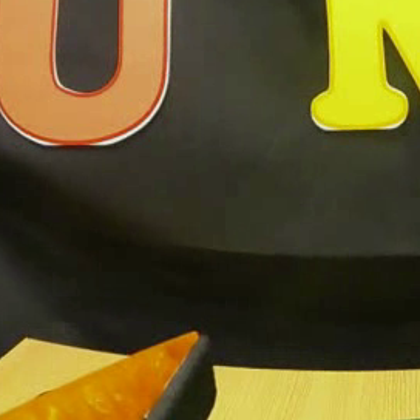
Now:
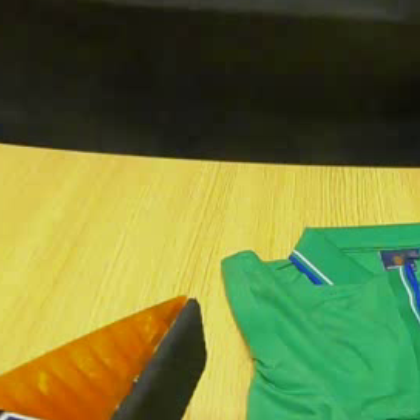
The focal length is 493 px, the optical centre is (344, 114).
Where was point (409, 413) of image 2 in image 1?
out of view
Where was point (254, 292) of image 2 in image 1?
out of view
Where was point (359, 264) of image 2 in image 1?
out of view
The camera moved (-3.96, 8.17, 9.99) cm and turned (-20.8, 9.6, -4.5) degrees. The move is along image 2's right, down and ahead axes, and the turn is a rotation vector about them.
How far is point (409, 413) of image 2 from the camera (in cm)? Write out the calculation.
Same point in image 1: out of view, so can't triangulate
Estimated depth ~ 24.5 cm
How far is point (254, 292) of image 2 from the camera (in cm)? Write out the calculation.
Same point in image 1: out of view, so can't triangulate
Estimated depth ~ 32.5 cm
